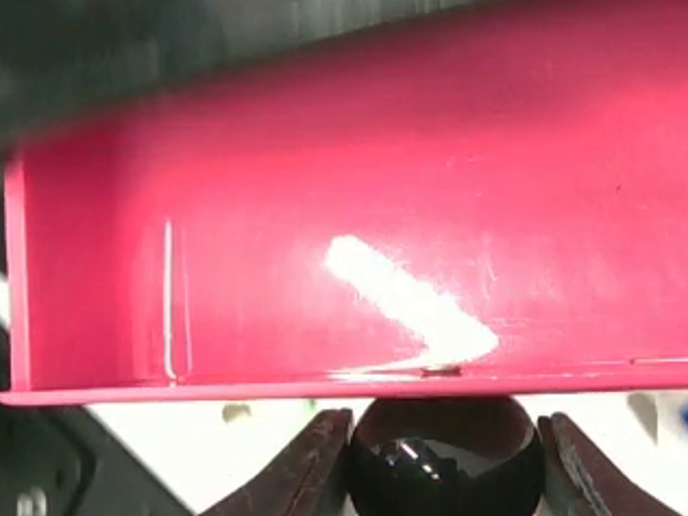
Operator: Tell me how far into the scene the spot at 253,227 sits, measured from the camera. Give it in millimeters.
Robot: 172 mm
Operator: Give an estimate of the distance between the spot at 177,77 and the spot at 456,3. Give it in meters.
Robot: 0.042 m
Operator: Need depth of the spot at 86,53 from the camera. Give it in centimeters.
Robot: 13.0 cm
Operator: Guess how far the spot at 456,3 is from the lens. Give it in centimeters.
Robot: 9.8 cm
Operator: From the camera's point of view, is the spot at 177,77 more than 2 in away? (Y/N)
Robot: Y
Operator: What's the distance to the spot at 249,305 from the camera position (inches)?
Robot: 6.8 in
